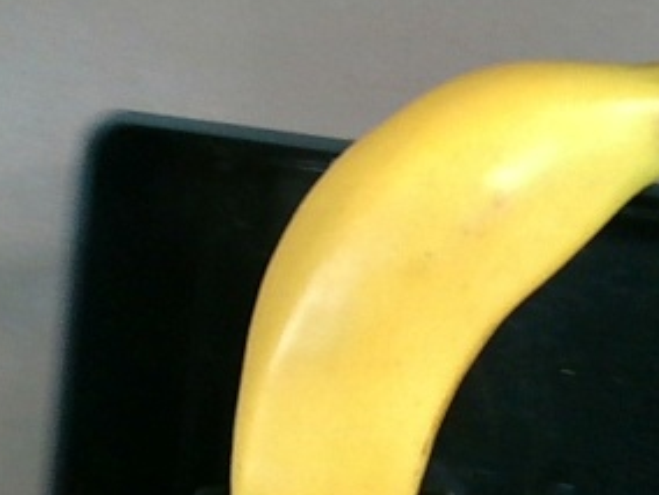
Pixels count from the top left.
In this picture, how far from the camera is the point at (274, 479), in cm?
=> 14.3 cm
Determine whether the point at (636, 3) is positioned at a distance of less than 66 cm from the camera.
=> yep
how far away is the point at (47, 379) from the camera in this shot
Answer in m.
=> 0.376 m
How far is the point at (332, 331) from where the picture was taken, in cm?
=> 13.9 cm
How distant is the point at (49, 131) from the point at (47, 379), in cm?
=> 10.1 cm
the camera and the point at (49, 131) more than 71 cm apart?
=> nope
